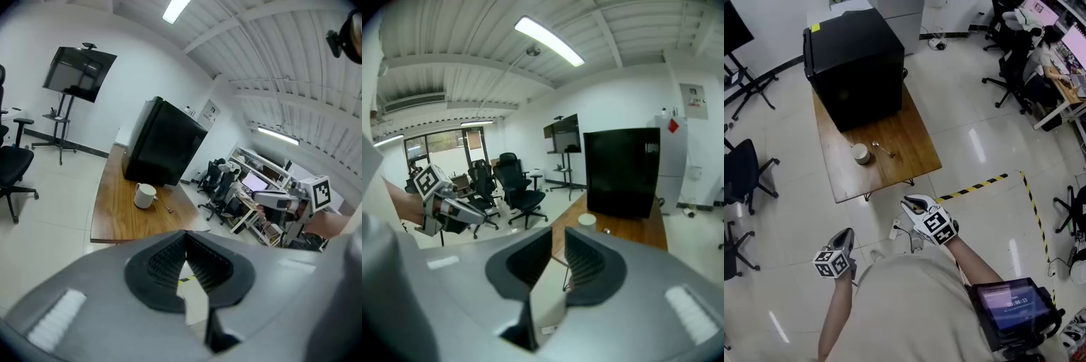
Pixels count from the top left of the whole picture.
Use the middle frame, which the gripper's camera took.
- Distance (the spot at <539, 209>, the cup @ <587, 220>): 1.7 m
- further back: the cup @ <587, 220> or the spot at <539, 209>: the spot at <539, 209>
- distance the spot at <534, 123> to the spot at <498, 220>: 2.8 m
